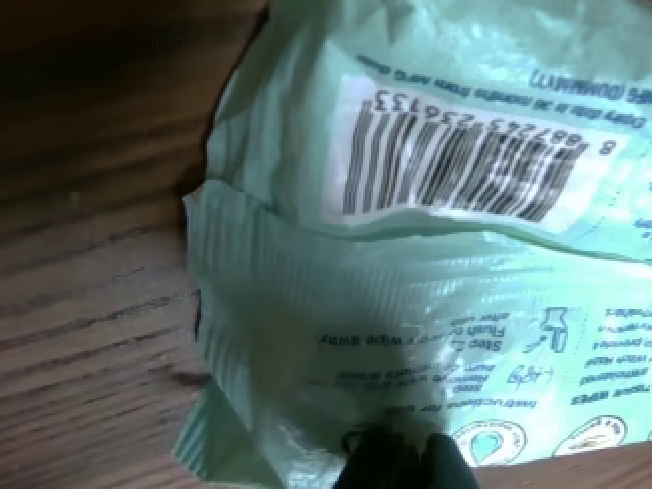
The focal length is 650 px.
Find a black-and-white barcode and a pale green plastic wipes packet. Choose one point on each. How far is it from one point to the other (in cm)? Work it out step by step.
Black-and-white barcode: pixel (472, 169), depth ≈ 6.5 cm
Pale green plastic wipes packet: pixel (584, 209), depth ≈ 7.2 cm
Offset in the image plane ≈ 1.4 cm
Depth offset = 7.2 − 6.5 = 0.7 cm
Straight-line distance = √(offset in the image plane² + depth offset²) = √(1.4² + 0.7²) = 1.6 cm
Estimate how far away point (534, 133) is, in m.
0.063
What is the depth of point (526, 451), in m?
0.100
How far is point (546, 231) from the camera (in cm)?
7.4
